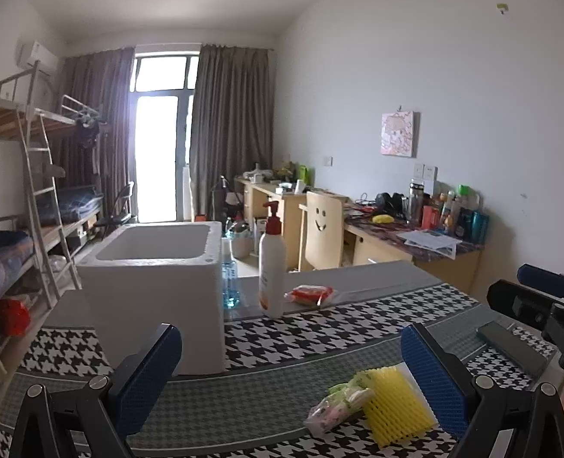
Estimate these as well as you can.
Operator: Quick one: depth of the point at (442,216)?
[A] 63.9 centimeters
[B] 116.1 centimeters
[C] 210.8 centimeters
[D] 35.2 centimeters
Robot: B
Operator: need distance the point at (163,140) to the point at (136,437)
[A] 393.5 centimeters
[B] 234.2 centimeters
Robot: A
Operator: distance the point at (280,53) and the point at (442,216)
[A] 118.7 centimeters
[B] 202.4 centimeters
[C] 345.0 centimeters
Robot: C
Operator: If you stretched a string from the point at (397,453) straight to the point at (272,361), how long would it be?
[A] 31.4 centimeters
[B] 21.1 centimeters
[C] 14.2 centimeters
Robot: B
Operator: Guess how far the point at (163,140) is from the lens.
[A] 175.0 centimeters
[B] 345.9 centimeters
Robot: B
